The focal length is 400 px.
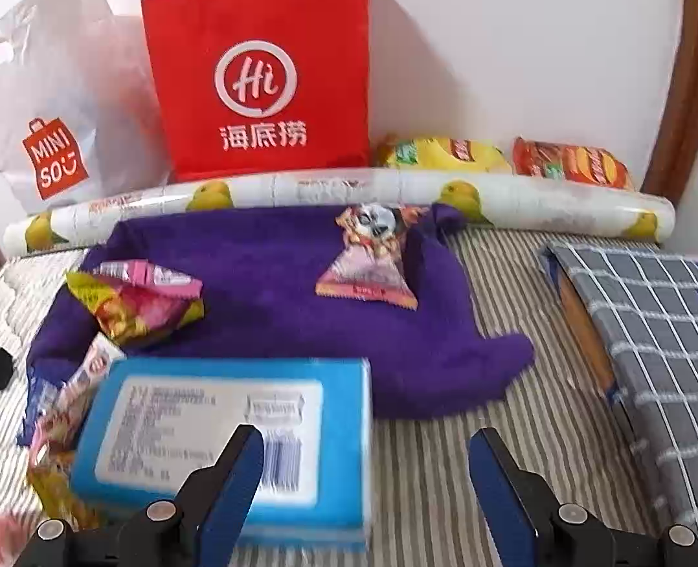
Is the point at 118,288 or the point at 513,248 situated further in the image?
the point at 513,248

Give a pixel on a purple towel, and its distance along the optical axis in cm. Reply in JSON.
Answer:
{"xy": [267, 273], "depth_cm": 35.6}

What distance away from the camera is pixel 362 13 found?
31.4cm

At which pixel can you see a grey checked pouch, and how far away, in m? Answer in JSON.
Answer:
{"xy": [688, 370], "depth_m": 0.229}

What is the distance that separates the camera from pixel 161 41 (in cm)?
32.0

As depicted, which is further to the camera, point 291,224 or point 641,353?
point 291,224

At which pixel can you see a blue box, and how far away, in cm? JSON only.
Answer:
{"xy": [198, 421], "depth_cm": 17.8}

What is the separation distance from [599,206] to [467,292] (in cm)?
23.6

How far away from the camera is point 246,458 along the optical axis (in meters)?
0.093

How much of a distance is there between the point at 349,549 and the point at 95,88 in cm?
47.5

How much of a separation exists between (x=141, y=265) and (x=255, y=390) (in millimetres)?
142

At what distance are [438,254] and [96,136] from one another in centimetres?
38.4

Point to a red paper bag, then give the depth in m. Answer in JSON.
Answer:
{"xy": [261, 72], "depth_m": 0.353}

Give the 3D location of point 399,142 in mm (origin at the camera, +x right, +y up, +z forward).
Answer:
(61, 178, 479)

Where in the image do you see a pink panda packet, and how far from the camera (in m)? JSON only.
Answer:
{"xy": [371, 260], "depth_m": 0.307}

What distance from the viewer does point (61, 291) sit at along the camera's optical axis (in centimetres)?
28.9

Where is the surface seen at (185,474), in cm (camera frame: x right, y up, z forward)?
(-7.6, -8.5, 15.7)

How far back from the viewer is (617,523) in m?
0.172

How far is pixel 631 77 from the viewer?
416mm

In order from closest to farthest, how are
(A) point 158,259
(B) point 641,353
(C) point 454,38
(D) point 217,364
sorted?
(D) point 217,364 < (B) point 641,353 < (A) point 158,259 < (C) point 454,38

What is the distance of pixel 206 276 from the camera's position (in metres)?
0.358

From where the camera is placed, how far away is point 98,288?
247mm
